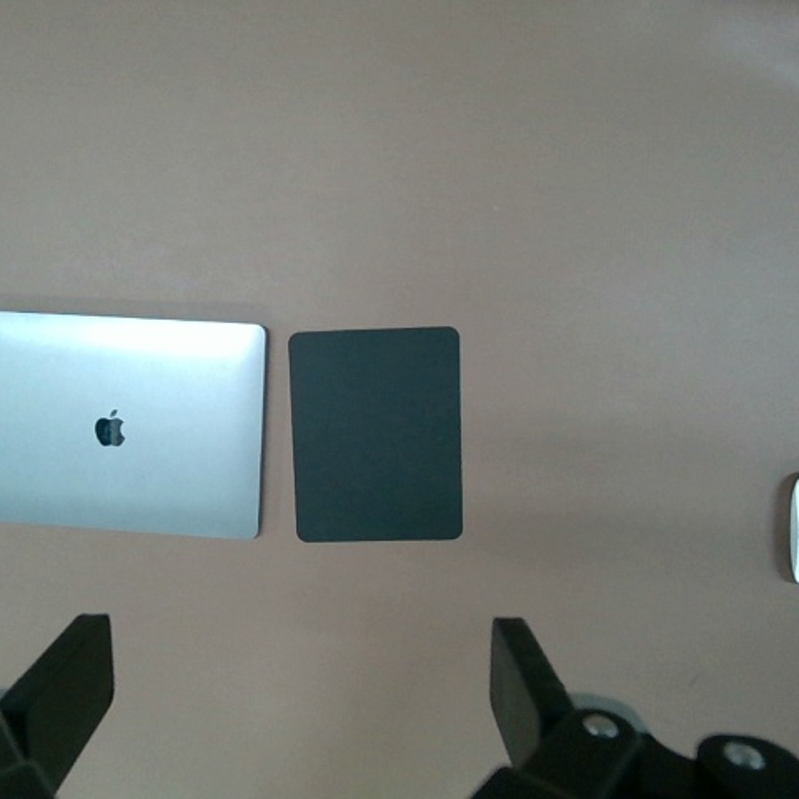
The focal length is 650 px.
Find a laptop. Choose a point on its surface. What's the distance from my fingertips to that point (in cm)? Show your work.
Where the fingertips would meet: pixel (300, 650), depth ≈ 16.4 cm
Laptop: pixel (112, 423), depth ≈ 63.4 cm
Forward = object depth - fingertip depth = 63.4 - 16.4 = 47.0 cm
Right of the fingertips ≈ -21.5 cm
Down from the fingertips ≈ -4.6 cm
Straight-line distance = √(forward² + right² + down²) = √(47.0² + (-21.5)² + (-4.6)²) = 51.9 cm
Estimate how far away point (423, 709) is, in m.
0.657
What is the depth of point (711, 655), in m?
0.638
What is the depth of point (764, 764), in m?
0.093
